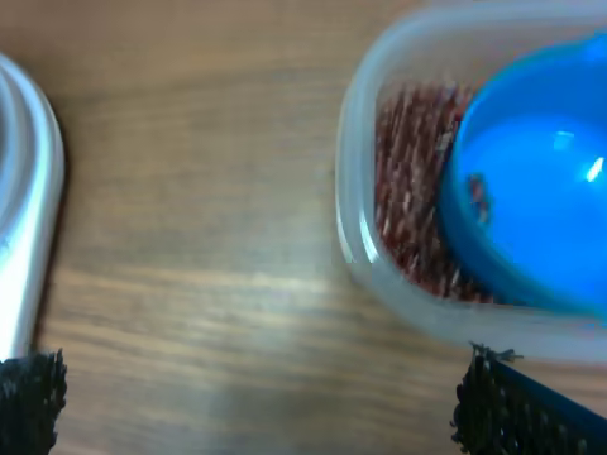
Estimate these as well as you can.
Taking the blue handled scoop at 562,204 as the reference, the spot at 186,30 is farther away by 60 mm.
Comparing the spot at 12,413 with the scale at 6,254, the object at greater depth is the scale at 6,254.
Measured from the camera, the closer of the spot at 554,398 and the spot at 197,178 is the spot at 554,398.
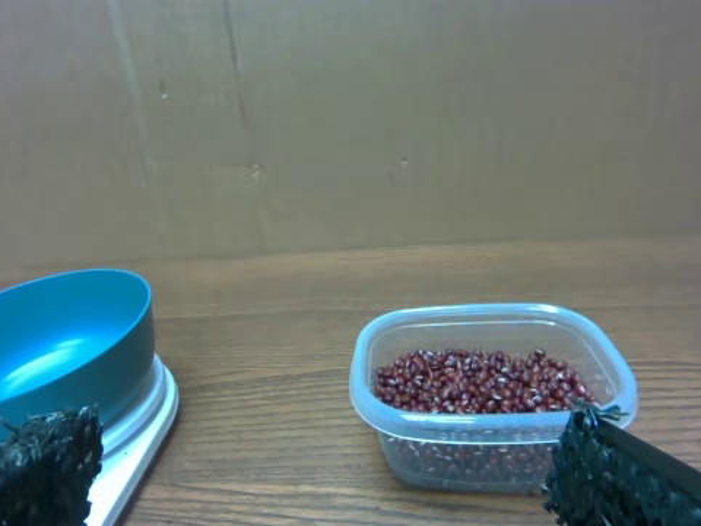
Taking the beans at 484,379 as the reference, the spot at 35,319 is farther away by 60 mm.
Comparing the spot at 354,238 with the spot at 396,281, the object at greater depth is the spot at 354,238.
Measured from the camera, the closer of the spot at 75,408 and the spot at 428,67 is the spot at 75,408.
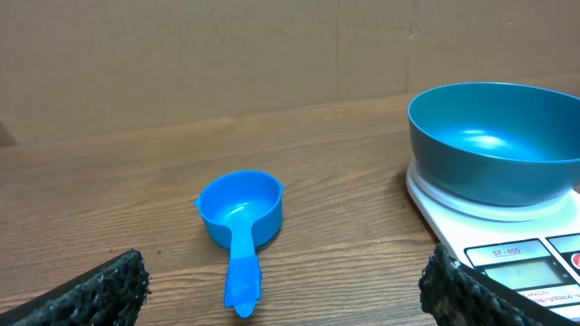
Taking the spot at 47,213 as the reference, the cardboard wall at 271,54 is farther away by 159 mm.
Comparing the spot at 490,273 with the spot at 536,105, the object at greater depth is the spot at 536,105.
Measured from the camera, the closer of the spot at 548,100 and the spot at 25,232 is the spot at 548,100.
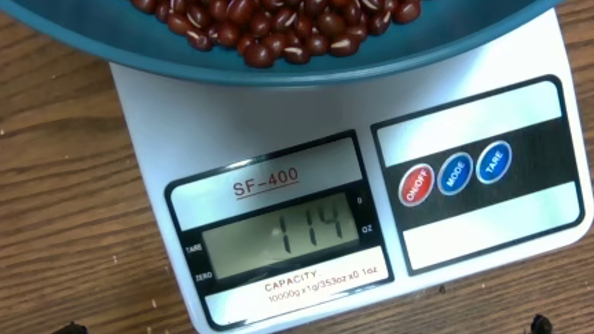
Taking the spot at 117,51 as the reference, the white scale at 149,110 is farther away by 80 mm.
Comparing the spot at 226,270 with the spot at 77,25, the object at greater depth is the spot at 226,270.
Measured from the camera, the closer of the spot at 470,58 and the spot at 212,26 is the spot at 212,26.
